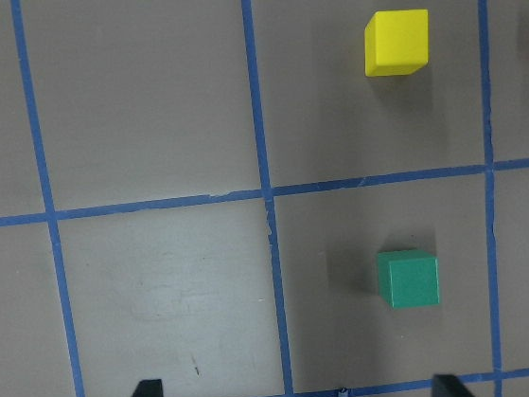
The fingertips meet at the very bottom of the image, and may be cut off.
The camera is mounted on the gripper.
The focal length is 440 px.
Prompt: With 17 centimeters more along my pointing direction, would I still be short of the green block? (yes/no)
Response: Yes.

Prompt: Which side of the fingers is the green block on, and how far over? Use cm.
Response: Looks like 13.5 centimeters to the right.

